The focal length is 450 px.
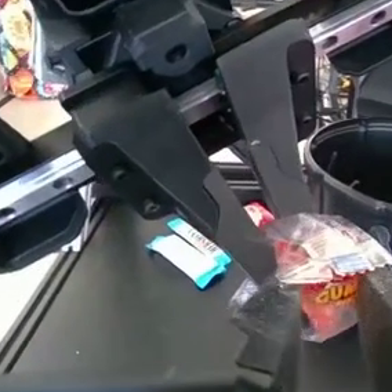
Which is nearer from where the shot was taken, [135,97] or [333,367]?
[135,97]

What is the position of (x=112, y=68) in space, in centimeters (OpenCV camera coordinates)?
(-2.4, -3.8, 14.1)

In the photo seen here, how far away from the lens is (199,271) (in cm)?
44.7

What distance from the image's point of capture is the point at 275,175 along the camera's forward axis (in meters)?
0.129

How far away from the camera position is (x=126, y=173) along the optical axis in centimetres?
13.9

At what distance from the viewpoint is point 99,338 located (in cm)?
39.7

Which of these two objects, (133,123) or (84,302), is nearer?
(133,123)

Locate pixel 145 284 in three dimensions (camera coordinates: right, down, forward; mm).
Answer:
(-46, 86, 450)

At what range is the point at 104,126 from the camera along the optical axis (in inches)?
5.01

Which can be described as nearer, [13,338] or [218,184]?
[218,184]

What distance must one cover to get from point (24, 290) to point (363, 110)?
40.3 centimetres

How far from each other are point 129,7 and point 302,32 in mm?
50

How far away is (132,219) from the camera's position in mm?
547

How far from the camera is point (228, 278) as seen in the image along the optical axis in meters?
0.445

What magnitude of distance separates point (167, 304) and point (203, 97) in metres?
0.309

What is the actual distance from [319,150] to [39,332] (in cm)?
29.0

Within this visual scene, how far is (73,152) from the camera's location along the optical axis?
0.500 feet
